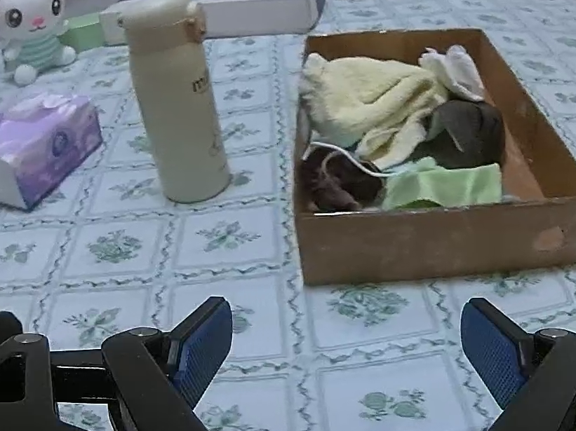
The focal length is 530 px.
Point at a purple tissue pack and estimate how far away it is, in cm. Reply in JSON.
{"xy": [30, 148], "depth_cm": 44.1}
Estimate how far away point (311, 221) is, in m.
0.34
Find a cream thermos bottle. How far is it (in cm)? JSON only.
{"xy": [163, 27], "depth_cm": 37.9}
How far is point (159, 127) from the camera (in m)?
0.42
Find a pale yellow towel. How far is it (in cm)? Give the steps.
Pixel: (373, 104)
Edge pixels: (304, 67), (425, 131)
Span in the image = sqrt((425 - 304)^2 + (131 - 67)^2) = 137 px
Real span: about 12.5 cm
Depth = focal length * real span / span in the image = 530 * 12.5 / 137 = 48.4 cm
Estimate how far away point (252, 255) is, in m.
0.40
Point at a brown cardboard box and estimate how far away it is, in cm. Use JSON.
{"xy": [369, 246], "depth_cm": 35.6}
